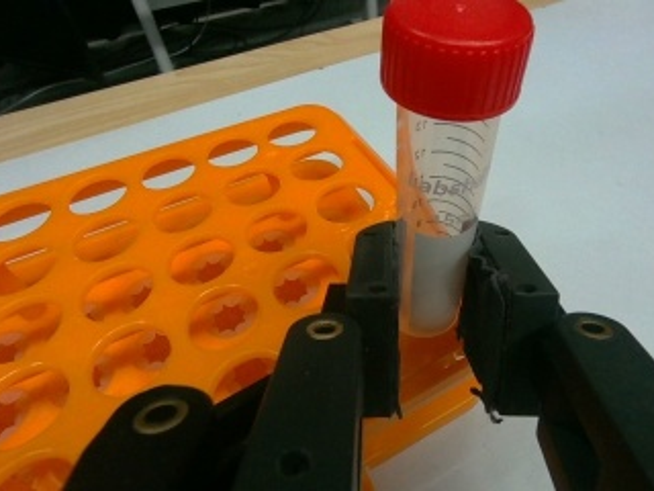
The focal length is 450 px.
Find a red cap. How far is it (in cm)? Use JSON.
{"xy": [454, 41], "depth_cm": 4.7}
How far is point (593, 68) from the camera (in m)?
0.292
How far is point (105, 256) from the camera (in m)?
0.129
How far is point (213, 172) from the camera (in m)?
0.150
